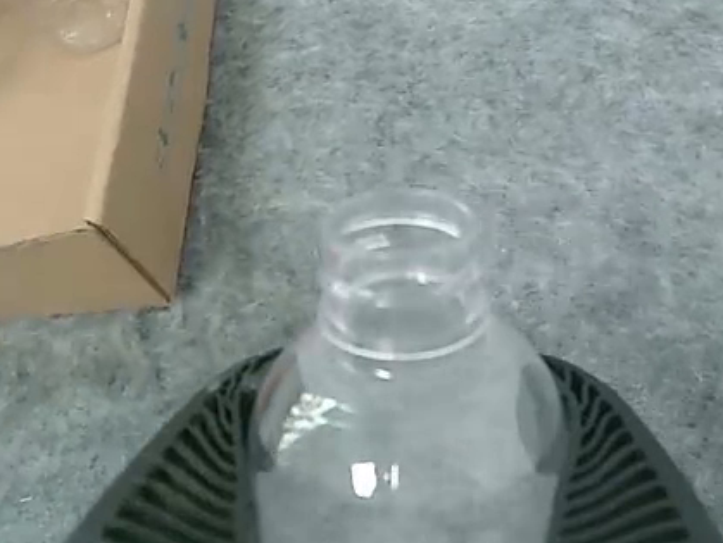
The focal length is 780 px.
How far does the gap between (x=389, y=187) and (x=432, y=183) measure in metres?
0.014

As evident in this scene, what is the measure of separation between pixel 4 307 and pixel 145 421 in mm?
60

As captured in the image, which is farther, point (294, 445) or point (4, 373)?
point (4, 373)

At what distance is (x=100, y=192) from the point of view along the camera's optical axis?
0.209m

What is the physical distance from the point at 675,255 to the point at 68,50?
0.798ft

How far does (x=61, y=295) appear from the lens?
24.8 cm

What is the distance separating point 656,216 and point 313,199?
110mm

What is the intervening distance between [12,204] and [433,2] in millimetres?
168

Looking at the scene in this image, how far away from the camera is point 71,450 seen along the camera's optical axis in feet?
0.789

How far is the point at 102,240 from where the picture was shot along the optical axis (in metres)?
0.215

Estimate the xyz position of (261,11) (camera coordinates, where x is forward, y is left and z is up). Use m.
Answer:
(0.303, 0.038, 0.100)

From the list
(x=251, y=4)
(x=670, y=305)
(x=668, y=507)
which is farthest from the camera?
(x=251, y=4)

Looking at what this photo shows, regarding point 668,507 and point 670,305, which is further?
point 670,305

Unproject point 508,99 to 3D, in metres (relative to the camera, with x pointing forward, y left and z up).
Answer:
(0.260, -0.050, 0.059)

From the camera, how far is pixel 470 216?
8.98 inches

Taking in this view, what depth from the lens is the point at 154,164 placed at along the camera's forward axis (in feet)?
0.784

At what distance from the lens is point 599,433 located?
0.107m

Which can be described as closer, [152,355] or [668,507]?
[668,507]

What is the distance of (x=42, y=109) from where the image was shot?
0.309 metres

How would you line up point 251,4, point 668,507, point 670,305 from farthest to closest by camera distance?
point 251,4
point 670,305
point 668,507

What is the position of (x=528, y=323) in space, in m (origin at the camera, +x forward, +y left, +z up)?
(0.224, -0.049, -0.015)

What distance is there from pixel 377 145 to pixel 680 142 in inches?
3.92

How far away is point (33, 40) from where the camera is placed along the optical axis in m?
0.327
